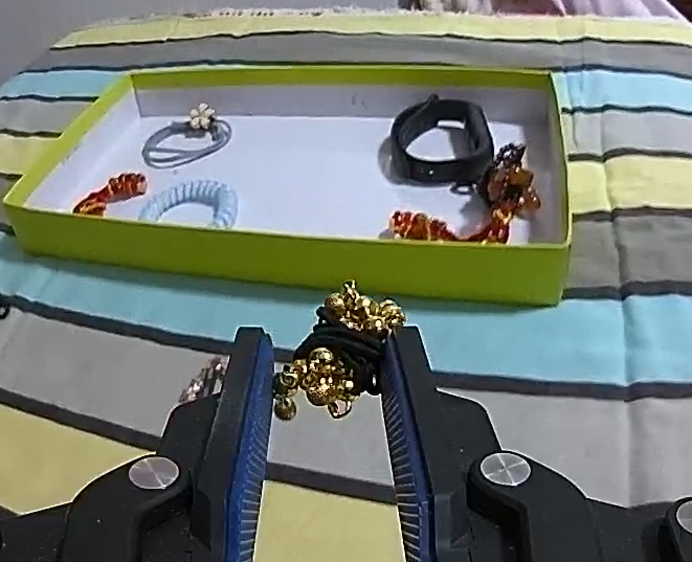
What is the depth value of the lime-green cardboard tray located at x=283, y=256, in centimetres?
In this image, the depth of the lime-green cardboard tray located at x=283, y=256 is roughly 27.4 cm.
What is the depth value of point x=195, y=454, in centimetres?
In this image, the depth of point x=195, y=454 is roughly 8.9 cm.
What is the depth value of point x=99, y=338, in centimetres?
In this image, the depth of point x=99, y=338 is roughly 27.8 cm.
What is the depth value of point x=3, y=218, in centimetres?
In this image, the depth of point x=3, y=218 is roughly 34.9 cm.
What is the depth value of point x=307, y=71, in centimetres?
In this image, the depth of point x=307, y=71 is roughly 37.9 cm.
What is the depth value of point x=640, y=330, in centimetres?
In this image, the depth of point x=640, y=330 is roughly 24.6 cm.
